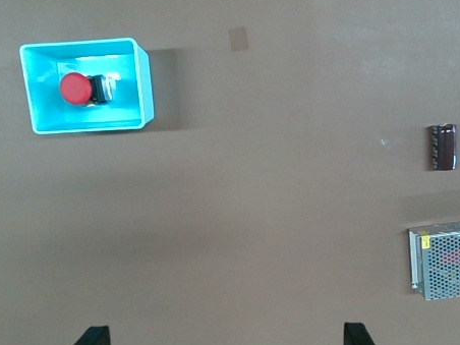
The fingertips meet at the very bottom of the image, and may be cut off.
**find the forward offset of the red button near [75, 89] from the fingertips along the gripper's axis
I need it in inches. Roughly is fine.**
13

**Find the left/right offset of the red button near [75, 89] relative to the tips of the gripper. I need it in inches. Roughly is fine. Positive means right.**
-8

